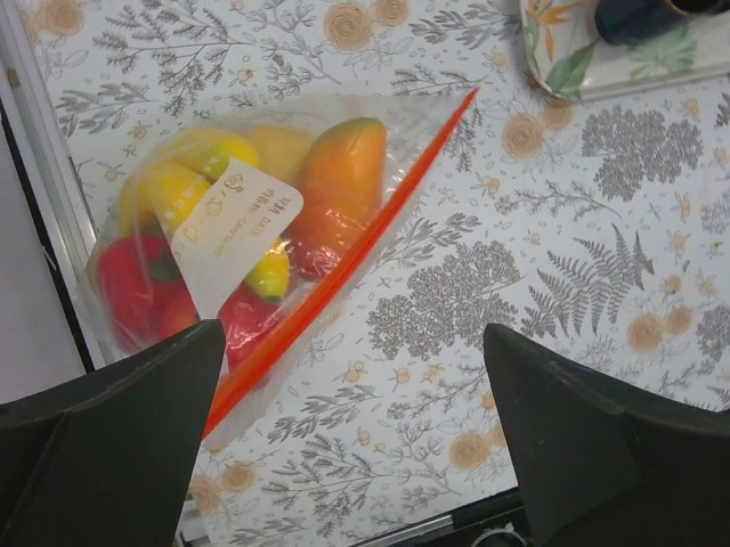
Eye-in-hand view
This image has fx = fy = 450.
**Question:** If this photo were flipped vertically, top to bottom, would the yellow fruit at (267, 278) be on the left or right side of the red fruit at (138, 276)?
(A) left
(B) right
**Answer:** (B) right

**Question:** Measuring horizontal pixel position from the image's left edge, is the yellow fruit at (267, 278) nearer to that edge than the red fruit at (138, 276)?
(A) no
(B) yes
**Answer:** (A) no

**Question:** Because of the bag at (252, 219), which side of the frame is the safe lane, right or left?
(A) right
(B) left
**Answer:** (A) right

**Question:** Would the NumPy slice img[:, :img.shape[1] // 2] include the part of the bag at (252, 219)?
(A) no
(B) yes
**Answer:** (B) yes

